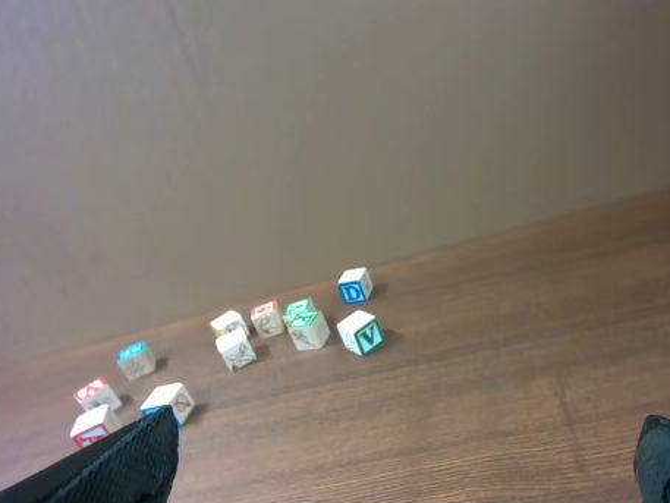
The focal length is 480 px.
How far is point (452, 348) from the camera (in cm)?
42.7
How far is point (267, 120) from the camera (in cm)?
55.9
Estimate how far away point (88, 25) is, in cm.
51.0
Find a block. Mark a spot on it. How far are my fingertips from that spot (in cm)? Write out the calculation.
Where the fingertips would meet: pixel (406, 437), depth: about 9.5 cm
Block: pixel (169, 395), depth: about 44.1 cm
Forward = object depth - fingertip depth = 44.1 - 9.5 = 34.6 cm
Right of the fingertips: about -22.2 cm
Down from the fingertips: about 8.8 cm
Total distance = sqrt(forward^2 + right^2 + down^2) = sqrt(34.6^2 + (-22.2)^2 + 8.8^2) = 42.0 cm
